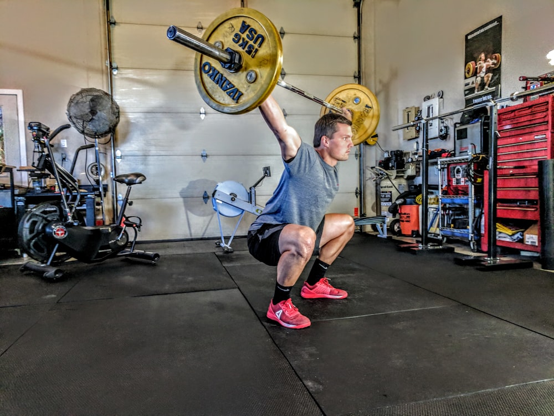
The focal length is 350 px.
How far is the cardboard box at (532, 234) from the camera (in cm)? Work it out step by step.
Endpoints: (534, 223), (534, 246)
Real size ≈ 20.0 cm
Size in the image = 246 − 223 = 23 px
Depth = focal length × real size / size in the image = 350 × 20.0 / 23 = 304.3 cm
